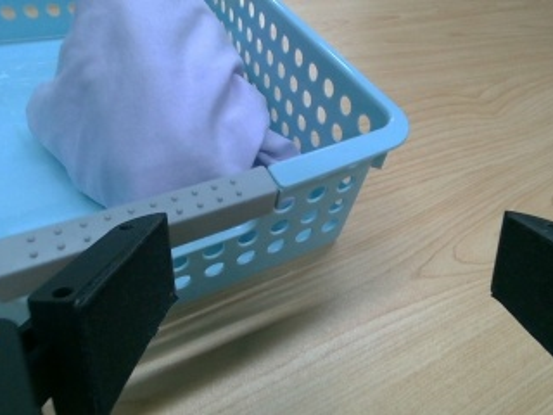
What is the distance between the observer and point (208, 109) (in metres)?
0.159

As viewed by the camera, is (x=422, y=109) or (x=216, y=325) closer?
(x=216, y=325)

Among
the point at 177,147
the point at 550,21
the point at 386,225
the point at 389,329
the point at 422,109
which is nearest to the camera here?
the point at 177,147

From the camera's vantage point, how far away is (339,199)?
0.556ft

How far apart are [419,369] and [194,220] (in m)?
0.126

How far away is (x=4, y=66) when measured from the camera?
0.921 ft

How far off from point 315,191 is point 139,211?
83 mm

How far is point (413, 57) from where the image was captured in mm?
362

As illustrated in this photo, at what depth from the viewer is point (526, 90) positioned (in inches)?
13.53

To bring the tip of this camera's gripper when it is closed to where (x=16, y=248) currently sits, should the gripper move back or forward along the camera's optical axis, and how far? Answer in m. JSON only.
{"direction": "back", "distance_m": 0.019}

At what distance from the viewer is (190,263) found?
150 millimetres

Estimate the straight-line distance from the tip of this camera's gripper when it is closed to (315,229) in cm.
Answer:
6.8

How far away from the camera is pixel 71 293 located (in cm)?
6.2

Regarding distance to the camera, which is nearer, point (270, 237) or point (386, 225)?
point (270, 237)

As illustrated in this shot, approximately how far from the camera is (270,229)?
0.160 meters

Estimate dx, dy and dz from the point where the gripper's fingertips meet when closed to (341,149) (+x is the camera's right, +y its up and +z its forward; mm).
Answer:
(8, 28, 17)

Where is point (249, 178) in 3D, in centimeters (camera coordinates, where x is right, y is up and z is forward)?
(-0.8, 0.9, 11.7)

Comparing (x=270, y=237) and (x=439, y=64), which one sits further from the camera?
(x=439, y=64)

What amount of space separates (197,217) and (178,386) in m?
0.086

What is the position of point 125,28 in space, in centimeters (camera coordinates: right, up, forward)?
(-6.5, 7.8, 16.5)

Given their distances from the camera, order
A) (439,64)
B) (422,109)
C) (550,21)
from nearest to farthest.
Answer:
(422,109) < (439,64) < (550,21)

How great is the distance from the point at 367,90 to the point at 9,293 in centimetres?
14.1

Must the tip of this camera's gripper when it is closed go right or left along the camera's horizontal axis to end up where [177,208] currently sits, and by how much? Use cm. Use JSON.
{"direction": "left", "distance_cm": 4.3}

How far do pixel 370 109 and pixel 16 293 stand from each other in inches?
5.39

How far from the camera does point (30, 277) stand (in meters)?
0.094

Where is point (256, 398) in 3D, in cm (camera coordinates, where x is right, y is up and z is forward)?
(-0.8, -7.8, 15.3)

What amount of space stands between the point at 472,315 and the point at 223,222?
14.5 centimetres
